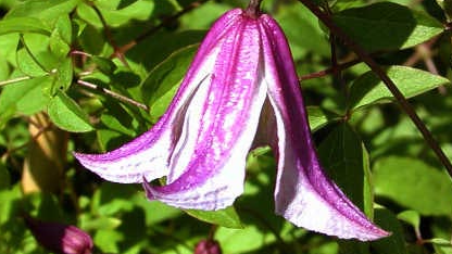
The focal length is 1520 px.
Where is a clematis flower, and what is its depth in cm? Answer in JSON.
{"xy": [230, 126], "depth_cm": 40.6}
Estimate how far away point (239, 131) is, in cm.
40.6
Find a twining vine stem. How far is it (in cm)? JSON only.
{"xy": [409, 114], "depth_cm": 43.7}
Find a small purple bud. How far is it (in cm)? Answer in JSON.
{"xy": [62, 240], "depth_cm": 53.3}
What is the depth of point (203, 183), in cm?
40.0
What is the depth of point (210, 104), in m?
0.410
